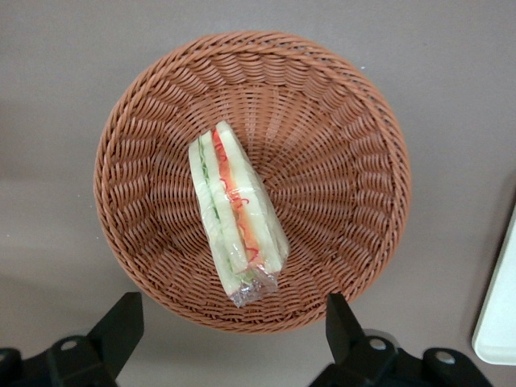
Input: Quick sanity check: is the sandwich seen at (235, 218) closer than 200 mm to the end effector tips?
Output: Yes
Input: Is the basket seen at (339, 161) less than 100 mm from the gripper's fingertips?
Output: No
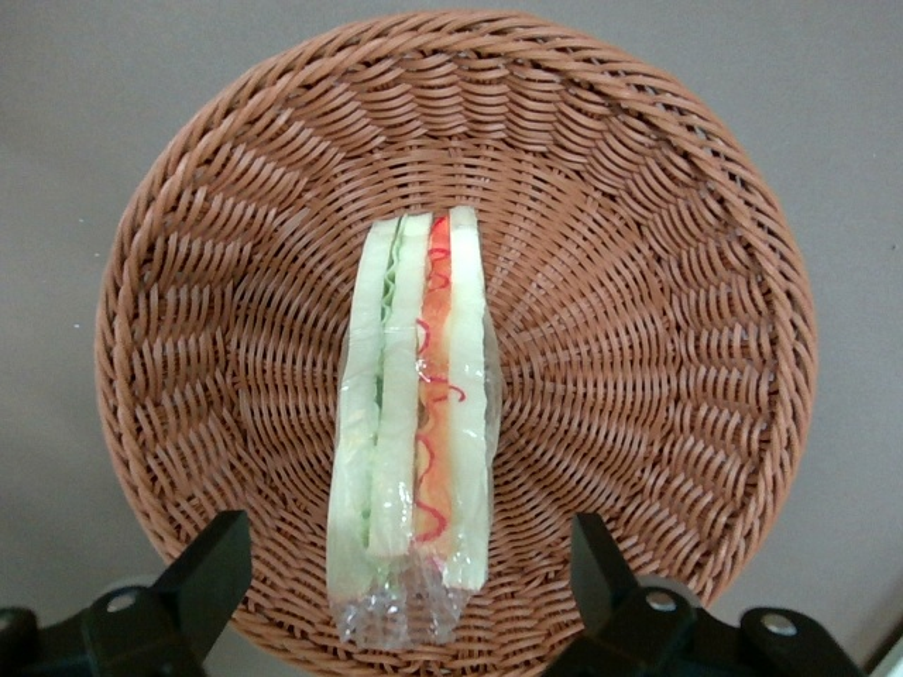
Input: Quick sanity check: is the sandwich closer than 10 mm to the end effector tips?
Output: No
